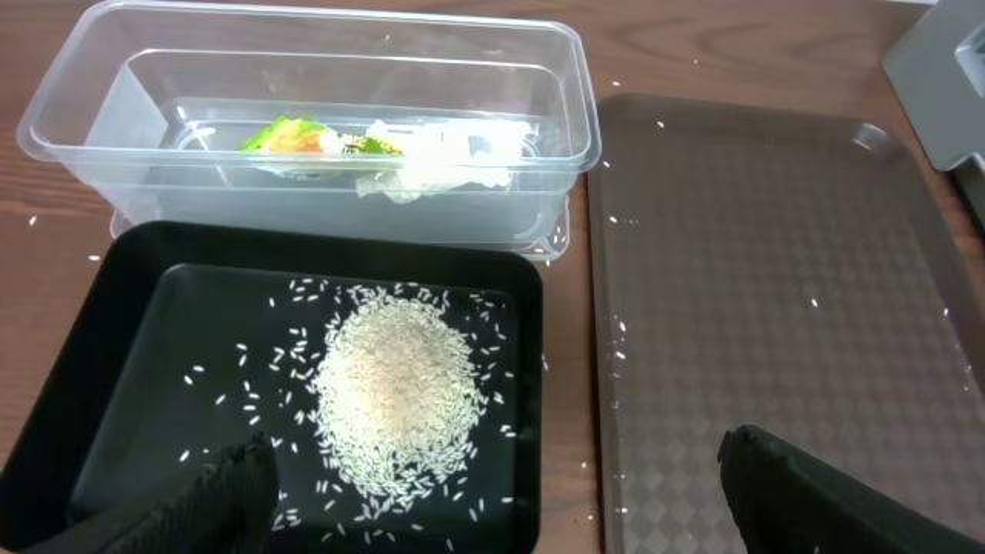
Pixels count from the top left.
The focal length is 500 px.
[request] Still short of the brown tray seen at (785, 287) after the jaws advance 49 cm straight ahead? (Y/N)
[reply] N.
[request] Suppose you drive the end effector forward by 34 cm. Would you still come up short of the black tray seen at (190, 279)? (Y/N)
[reply] N.
[request] How far must the arm move sideways so the gripper is aligned with the black tray seen at (190, 279)?
[reply] Left by 21.2 cm.
